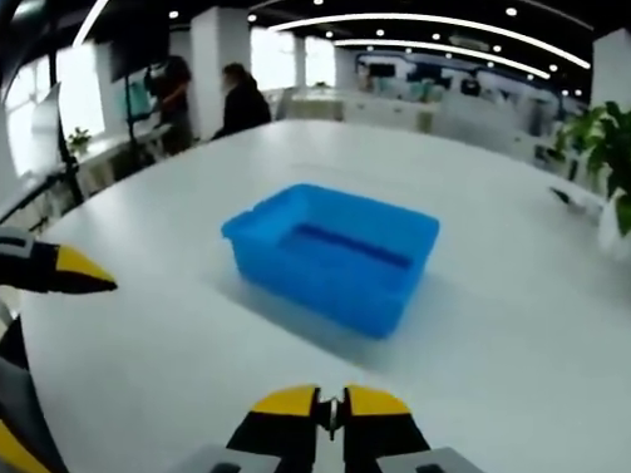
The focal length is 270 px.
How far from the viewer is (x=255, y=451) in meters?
0.052

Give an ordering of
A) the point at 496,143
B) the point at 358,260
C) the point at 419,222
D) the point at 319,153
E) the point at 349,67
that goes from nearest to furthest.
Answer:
the point at 419,222 → the point at 358,260 → the point at 319,153 → the point at 496,143 → the point at 349,67

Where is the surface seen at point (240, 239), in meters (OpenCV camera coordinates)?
(-0.064, 0.002, 0.221)

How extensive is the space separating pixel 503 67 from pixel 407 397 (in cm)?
534.0

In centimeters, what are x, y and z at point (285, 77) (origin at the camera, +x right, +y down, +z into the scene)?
(-60.9, -308.2, 445.0)

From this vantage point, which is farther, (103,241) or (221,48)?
(221,48)

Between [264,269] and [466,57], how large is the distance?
5270 mm

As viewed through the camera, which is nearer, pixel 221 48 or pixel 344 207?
pixel 344 207

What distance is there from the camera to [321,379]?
0.530 feet

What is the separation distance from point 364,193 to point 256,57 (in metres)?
4.627

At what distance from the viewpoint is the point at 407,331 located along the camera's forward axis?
0.192 m

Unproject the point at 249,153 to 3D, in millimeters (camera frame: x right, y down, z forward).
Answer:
(-170, -212, 643)

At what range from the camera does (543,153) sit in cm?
221.6

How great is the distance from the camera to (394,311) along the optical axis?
168mm

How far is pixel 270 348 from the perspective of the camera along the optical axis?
0.184 metres

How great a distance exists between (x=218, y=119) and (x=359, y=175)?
11.981 ft

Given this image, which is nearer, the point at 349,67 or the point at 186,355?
the point at 186,355

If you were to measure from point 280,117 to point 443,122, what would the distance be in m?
1.105

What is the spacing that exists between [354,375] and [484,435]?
105 millimetres

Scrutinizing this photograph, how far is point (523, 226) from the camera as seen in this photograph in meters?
0.329

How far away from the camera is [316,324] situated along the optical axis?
0.203 m

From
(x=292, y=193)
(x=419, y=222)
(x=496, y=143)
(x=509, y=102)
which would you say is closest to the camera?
(x=419, y=222)

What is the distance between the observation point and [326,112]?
112.37 inches
